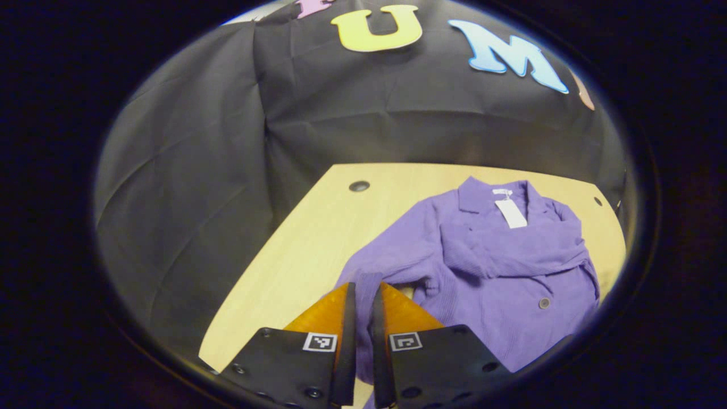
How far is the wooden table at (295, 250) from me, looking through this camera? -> The wooden table at (295, 250) sits about 306 millimeters away.
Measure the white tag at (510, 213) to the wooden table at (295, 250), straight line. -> Best guess: 419 millimeters.
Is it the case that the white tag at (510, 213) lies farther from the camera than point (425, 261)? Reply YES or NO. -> YES.
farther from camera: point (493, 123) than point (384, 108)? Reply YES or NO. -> NO.
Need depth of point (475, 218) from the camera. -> The camera is 286 millimeters from point (475, 218).
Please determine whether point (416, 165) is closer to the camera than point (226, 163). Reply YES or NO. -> YES.
